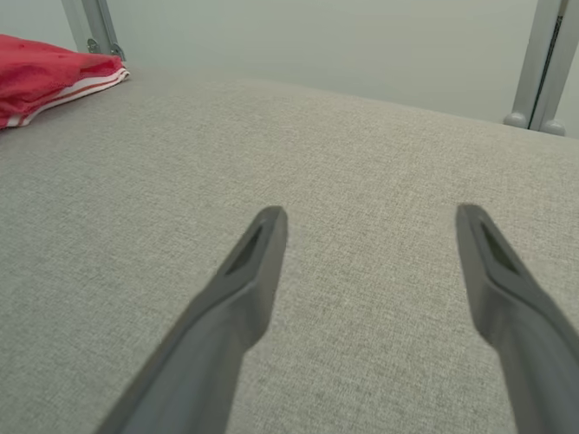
<question>Which sits in front relative to the camera, pixel (x=374, y=333) or pixel (x=573, y=426)?
(1) pixel (x=374, y=333)
(2) pixel (x=573, y=426)</question>
<answer>(2)</answer>
<question>Depth estimate for pixel (x=85, y=318), please.
(1) 17.6 centimetres
(2) 12.2 centimetres
(3) 8.4 centimetres
(4) 25.4 centimetres</question>
<answer>(4)</answer>
<question>depth of pixel (x=450, y=45)
(1) 248.7 centimetres
(2) 132.0 centimetres
(3) 70.1 centimetres</question>
<answer>(3)</answer>
<question>I want to know how far pixel (x=194, y=344) is from pixel (x=85, y=318).
(1) 20.5 centimetres
(2) 9.6 centimetres
(3) 44.0 centimetres</question>
<answer>(1)</answer>
<question>which one closer to camera, pixel (x=194, y=344) or pixel (x=93, y=39)?
(1) pixel (x=93, y=39)
(2) pixel (x=194, y=344)</question>
<answer>(2)</answer>
